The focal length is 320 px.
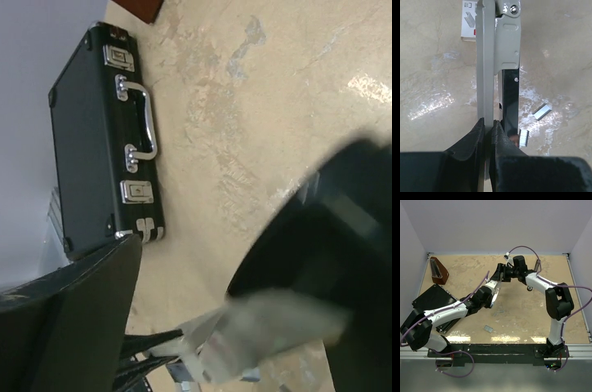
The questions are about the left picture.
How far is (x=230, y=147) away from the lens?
322 millimetres

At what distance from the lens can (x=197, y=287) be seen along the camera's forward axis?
366 mm

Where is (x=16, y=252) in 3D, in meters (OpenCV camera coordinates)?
(-0.425, 0.133, 0.794)

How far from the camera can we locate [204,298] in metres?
0.356

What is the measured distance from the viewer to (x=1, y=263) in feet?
2.601

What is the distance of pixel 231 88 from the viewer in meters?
0.320

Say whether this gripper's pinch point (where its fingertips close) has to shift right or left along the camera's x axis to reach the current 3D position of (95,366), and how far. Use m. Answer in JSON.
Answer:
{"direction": "left", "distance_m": 0.043}

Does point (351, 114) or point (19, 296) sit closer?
point (19, 296)

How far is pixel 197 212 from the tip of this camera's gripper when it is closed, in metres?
0.214

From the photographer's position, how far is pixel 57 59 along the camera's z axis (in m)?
0.586

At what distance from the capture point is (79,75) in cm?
46.6

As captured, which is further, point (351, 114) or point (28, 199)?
point (28, 199)

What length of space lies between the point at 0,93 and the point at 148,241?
0.402 meters

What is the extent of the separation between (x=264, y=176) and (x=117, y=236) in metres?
0.188

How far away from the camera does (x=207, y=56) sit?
34.7 cm

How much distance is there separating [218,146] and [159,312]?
23.7 centimetres

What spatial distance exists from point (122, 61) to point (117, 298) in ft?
1.237

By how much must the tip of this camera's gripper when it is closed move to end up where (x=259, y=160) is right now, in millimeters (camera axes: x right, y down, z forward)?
(47, -53, 145)

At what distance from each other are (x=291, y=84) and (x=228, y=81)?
0.079 meters

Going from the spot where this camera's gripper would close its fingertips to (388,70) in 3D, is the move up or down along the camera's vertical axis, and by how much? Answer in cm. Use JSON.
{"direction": "up", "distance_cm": 10.5}

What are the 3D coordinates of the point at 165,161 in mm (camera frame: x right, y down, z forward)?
(-38, -44, 412)

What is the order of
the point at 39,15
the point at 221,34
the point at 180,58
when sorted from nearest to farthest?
1. the point at 221,34
2. the point at 180,58
3. the point at 39,15

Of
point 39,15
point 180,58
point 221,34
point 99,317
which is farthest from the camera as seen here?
point 39,15

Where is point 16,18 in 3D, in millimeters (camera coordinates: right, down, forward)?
(-278, -276, 525)

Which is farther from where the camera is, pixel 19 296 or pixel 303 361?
pixel 303 361

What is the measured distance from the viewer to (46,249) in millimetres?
796

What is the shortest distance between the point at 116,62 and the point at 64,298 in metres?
0.398
